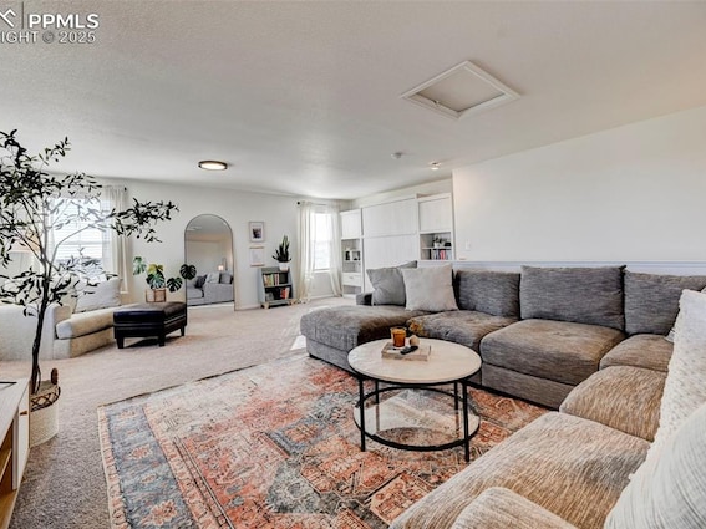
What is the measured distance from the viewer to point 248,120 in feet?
9.70

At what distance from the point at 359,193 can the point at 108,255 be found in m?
4.67

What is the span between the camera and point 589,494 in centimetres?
90

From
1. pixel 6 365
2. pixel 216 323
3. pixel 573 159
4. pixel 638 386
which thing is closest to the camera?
pixel 638 386

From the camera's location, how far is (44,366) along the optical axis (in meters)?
3.19

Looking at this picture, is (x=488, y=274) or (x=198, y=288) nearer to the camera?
(x=488, y=274)

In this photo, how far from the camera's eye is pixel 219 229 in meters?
6.04

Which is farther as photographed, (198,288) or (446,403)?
(198,288)

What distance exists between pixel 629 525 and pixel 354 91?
269cm

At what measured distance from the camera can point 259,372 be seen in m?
2.87

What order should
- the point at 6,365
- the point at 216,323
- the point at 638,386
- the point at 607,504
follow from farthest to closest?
the point at 216,323
the point at 6,365
the point at 638,386
the point at 607,504

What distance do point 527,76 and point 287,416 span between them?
2971mm

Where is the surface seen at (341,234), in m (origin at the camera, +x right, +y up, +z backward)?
(-0.29, 0.72, -7.76)

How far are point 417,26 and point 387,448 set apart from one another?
233cm

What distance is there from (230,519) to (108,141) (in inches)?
148

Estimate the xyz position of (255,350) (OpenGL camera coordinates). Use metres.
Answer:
(-1.10, -0.96, -3.56)

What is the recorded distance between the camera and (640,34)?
6.55 ft

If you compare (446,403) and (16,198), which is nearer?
(16,198)

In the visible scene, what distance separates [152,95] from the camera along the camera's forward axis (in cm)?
242

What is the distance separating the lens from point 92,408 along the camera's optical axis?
2.26 metres

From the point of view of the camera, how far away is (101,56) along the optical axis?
1.91 m

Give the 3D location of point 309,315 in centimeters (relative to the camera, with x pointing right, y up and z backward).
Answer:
(-45, -51, -322)

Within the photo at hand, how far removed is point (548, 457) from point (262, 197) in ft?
21.0
